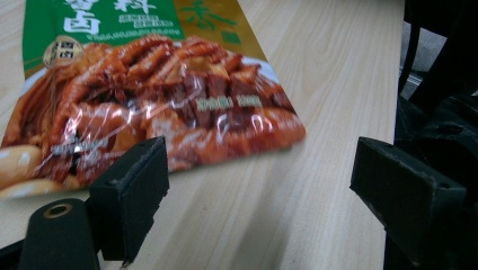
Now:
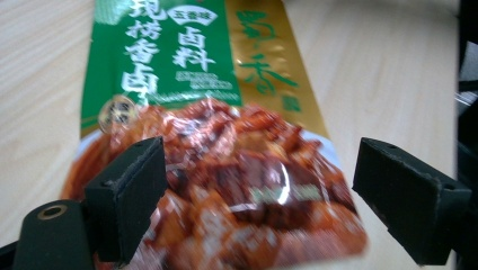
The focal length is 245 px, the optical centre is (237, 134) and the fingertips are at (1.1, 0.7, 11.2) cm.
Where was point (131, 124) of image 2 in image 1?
[76, 58]
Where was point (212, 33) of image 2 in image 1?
out of view
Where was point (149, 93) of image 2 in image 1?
[92, 34]
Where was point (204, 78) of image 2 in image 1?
[146, 19]
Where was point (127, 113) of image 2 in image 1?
[72, 50]
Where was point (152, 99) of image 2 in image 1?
[96, 38]
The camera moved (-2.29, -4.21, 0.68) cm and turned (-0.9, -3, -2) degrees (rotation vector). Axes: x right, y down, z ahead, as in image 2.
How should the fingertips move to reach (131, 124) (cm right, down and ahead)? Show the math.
In image 1: (76, 58)
Lens distortion: small
Without the rotation = (76, 58) rotated by (0.9, 3, 2) degrees = (96, 51)
Parallax in y = 51 - 124 = -73 px
Pixels from centre = 51 - 134 = -83 px
Depth = (focal length * move down - pixels from centre * move ahead) / parallax = (245 * (-4.21) - (-83) * 0.68) / (-73) = (-1031.45 - (-56.44)) / (-73) = -975.01 / (-73) = 13.4 cm
Right of the camera = (x - centre x) * depth / focal length = (131 - 237) * 13.4 / 245 = -5.8 cm
Down from the camera = (y - centre y) * depth / focal length = (124 - 134) * 13.4 / 245 = -0.5 cm
From the fingertips = (right, down, depth) - fingertips = (-5.8, -0.5, 13.4) - (1.1, 0.7, 11.2) = (-6.9, -1.2, 2.2) cm
Between the fingers? no
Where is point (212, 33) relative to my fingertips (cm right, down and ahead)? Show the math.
In image 1: out of view, so can't triangulate
Estimated depth ≈ 19.2 cm
Right of the camera = (x - centre x) * depth / focal length = (212 - 237) * 19.2 / 245 = -2.0 cm
Down from the camera = (y - centre y) * depth / focal length = (33 - 134) * 19.2 / 245 = -7.9 cm
From the fingertips = (right, down, depth) - fingertips = (-2.0, -7.9, 19.2) - (1.1, 0.7, 11.2) = (-3.1, -8.6, 8.0) cm
Between the fingers? no
